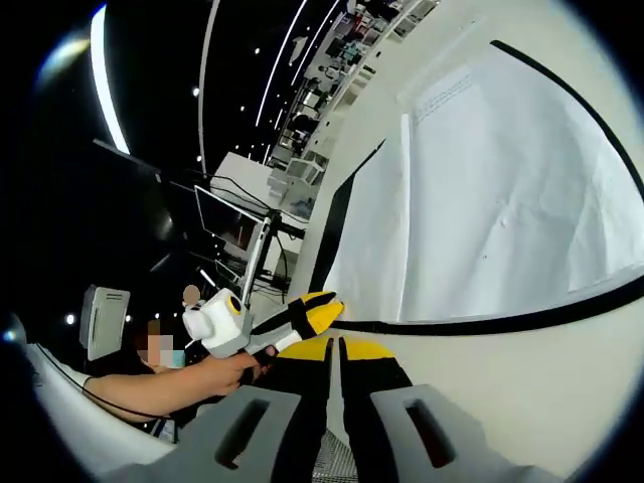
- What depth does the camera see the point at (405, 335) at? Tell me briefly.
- In this image, the depth of the point at (405, 335) is roughly 157 mm.
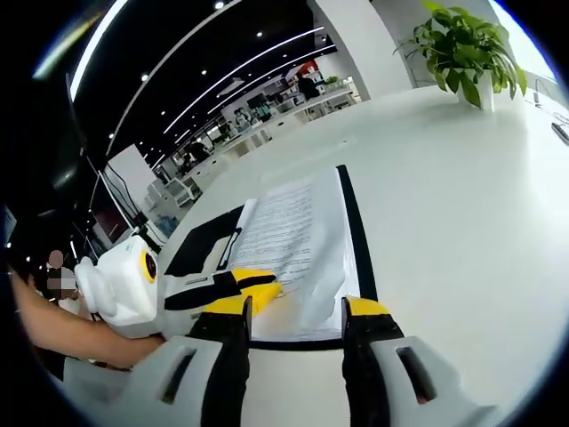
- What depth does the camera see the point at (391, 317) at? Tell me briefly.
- In this image, the depth of the point at (391, 317) is roughly 75 mm.
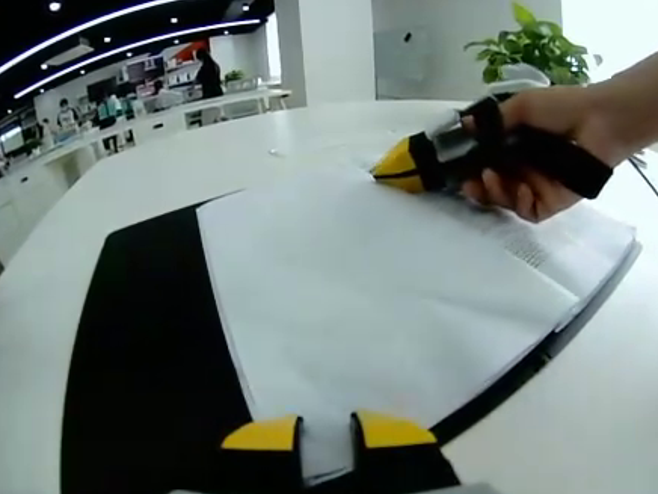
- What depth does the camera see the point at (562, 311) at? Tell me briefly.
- In this image, the depth of the point at (562, 311) is roughly 145 mm.
